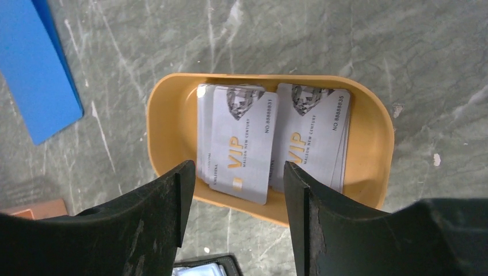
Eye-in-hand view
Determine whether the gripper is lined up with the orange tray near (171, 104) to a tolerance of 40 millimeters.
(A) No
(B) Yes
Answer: A
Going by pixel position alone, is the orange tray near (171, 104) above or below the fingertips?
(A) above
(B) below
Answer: A
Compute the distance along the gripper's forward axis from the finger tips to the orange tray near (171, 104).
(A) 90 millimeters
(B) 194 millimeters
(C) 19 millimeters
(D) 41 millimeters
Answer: A
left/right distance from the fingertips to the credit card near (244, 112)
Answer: right by 3 millimeters
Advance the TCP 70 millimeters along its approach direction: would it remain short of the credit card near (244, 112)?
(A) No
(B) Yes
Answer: A
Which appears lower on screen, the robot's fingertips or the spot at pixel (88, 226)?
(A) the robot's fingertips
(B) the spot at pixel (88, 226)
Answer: B
